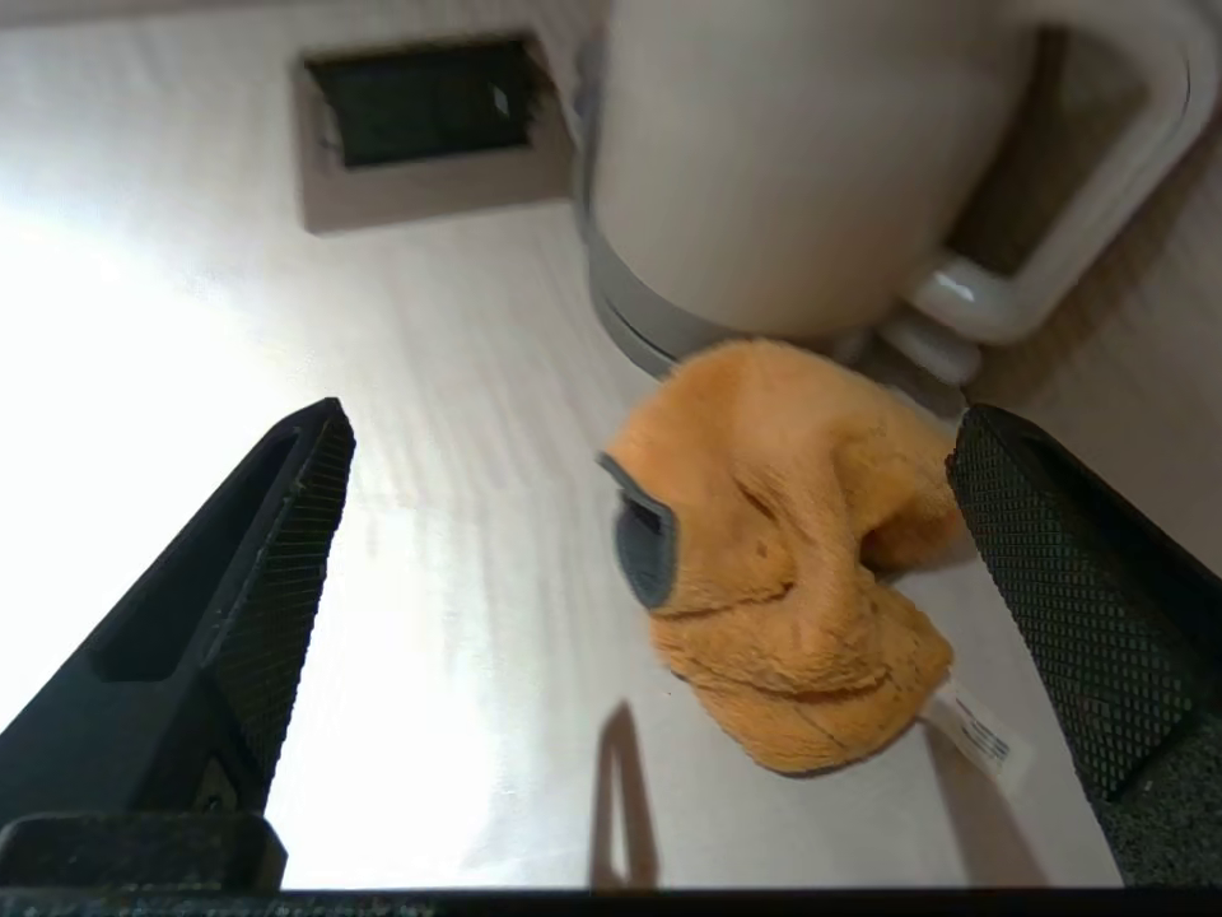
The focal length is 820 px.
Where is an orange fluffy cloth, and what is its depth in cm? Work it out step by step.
Location: (773, 462)
Edge pixels: (757, 342), (831, 766)
Apparent span = sqrt((831 - 757)**2 + (766 - 342)**2) = 430 px
Actual span ~ 14.6 cm
Distance = focal length * actual span / apparent span = 820 * 14.6 / 430 = 27.8 cm
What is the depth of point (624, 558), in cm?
30.6
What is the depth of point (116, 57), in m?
0.44
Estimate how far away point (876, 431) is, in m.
0.25
